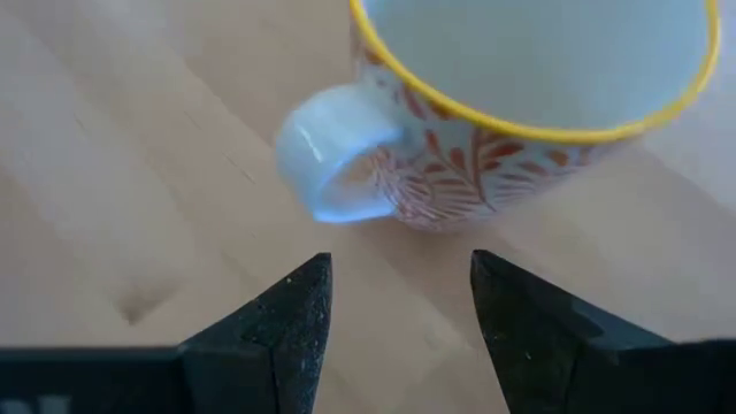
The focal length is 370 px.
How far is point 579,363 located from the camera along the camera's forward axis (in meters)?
0.063

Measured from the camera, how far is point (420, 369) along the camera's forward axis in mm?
153

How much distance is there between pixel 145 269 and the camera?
16.0 centimetres

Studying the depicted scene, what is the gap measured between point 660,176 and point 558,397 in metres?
0.175

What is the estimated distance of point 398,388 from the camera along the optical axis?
150mm

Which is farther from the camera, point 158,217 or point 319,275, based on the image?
point 158,217

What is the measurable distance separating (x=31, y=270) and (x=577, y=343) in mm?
203

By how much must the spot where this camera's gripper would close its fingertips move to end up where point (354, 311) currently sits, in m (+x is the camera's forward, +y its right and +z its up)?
(0.050, -0.016, -0.026)

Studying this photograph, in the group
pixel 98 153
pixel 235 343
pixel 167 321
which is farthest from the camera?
pixel 98 153

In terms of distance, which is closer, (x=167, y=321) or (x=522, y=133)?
(x=522, y=133)

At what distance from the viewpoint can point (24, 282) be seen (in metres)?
0.156

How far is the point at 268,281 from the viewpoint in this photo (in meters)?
0.161

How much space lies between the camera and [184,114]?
7.36 inches

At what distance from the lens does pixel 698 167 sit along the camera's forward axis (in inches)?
7.63

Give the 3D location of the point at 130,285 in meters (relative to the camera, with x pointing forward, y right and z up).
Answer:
(0.158, -0.101, -0.033)

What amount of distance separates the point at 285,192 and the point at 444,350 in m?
0.099

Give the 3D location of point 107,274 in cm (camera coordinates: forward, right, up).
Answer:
(15.9, -11.2, -2.8)

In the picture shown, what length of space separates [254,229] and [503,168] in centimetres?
11.9

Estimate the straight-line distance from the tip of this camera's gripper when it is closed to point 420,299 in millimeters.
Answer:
59

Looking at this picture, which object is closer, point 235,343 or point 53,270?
point 235,343

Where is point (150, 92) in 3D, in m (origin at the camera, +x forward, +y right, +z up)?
(0.190, -0.112, 0.059)

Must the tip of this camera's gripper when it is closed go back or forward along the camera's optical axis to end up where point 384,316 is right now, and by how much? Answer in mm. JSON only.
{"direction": "forward", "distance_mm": 50}

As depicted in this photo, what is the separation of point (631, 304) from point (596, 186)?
58 mm

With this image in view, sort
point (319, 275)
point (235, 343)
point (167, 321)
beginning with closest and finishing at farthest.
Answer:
point (235, 343)
point (319, 275)
point (167, 321)

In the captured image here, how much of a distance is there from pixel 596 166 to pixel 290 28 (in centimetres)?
18.1

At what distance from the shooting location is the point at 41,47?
196 millimetres

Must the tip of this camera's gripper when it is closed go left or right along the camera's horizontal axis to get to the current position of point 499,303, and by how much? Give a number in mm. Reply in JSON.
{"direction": "right", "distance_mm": 22}
